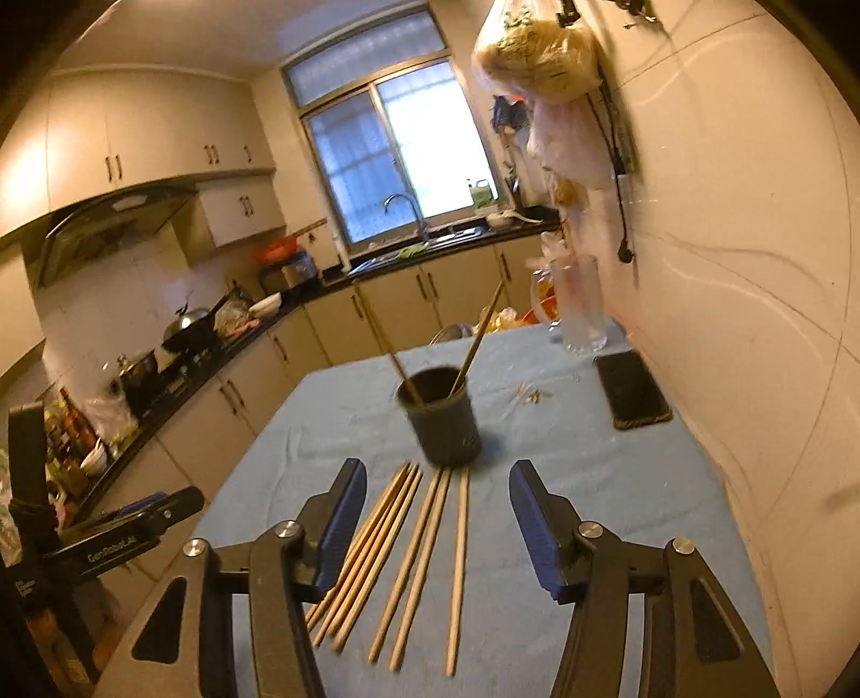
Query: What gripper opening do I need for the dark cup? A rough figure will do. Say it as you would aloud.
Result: Seven centimetres.
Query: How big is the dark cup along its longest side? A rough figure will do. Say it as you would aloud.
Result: Twelve centimetres.
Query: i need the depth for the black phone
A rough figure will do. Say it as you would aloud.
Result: Thirty-six centimetres.
